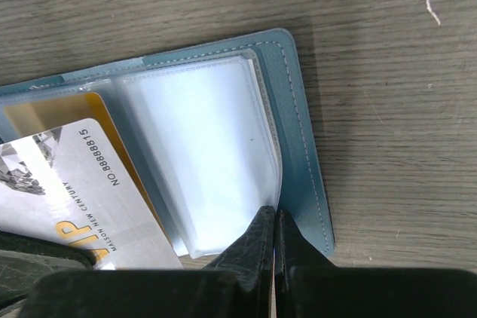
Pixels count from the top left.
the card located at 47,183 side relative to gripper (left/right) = left
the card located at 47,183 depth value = 12 centimetres
